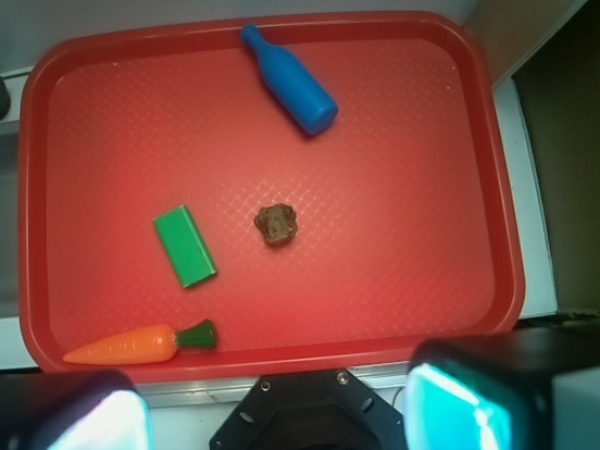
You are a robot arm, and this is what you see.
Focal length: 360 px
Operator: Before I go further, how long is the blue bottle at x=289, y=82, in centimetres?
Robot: 11.8
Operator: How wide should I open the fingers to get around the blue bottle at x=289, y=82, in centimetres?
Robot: 3.5
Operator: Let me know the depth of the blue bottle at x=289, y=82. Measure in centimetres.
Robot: 30.3
